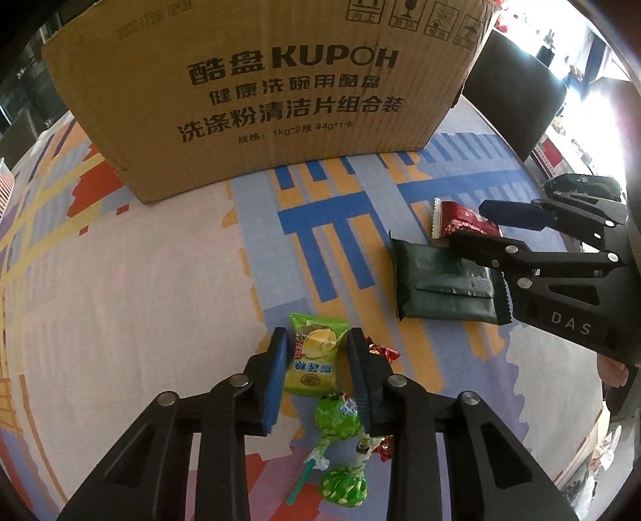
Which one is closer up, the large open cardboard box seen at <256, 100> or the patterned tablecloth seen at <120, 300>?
Should be the large open cardboard box.
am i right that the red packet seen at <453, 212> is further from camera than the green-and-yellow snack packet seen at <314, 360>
yep
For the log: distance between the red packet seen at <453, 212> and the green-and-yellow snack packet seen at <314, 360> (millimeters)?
That's roughly 127 millimetres.
